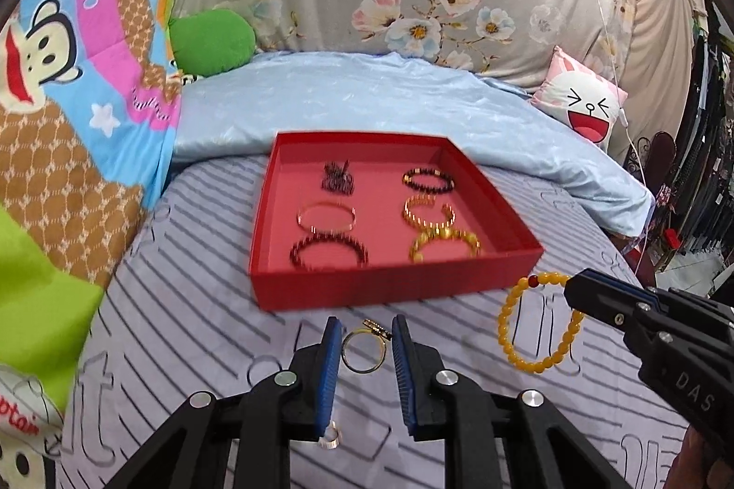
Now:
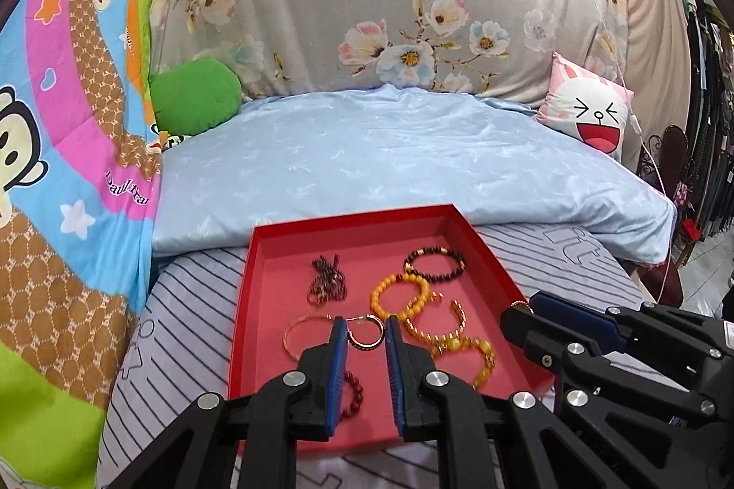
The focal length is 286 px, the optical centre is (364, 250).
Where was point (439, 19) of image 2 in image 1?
[451, 0]
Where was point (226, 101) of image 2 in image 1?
[240, 49]
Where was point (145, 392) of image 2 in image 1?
[155, 261]
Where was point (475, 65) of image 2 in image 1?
[478, 46]
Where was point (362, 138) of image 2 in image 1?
[369, 89]
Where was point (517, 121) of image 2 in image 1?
[511, 100]
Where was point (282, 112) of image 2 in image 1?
[293, 64]
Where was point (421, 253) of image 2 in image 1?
[418, 172]
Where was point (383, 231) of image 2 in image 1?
[387, 151]
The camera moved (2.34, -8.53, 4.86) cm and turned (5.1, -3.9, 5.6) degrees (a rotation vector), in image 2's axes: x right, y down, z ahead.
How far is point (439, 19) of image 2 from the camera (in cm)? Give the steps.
Same point in image 1: (451, 0)
Lens distortion: too large to triangulate
Estimated depth ≈ 74.2 cm
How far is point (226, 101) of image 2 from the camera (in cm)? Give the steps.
Same point in image 1: (240, 49)
Lens distortion: too large to triangulate
Estimated depth ≈ 76.8 cm
